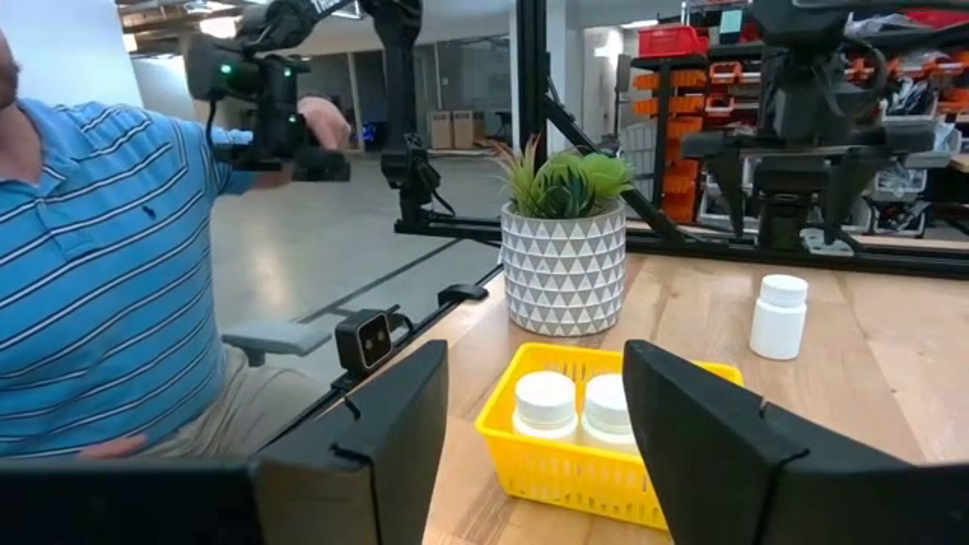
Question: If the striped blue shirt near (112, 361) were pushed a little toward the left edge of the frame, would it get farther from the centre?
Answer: Yes.

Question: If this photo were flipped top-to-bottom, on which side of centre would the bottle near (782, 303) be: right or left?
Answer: Right.

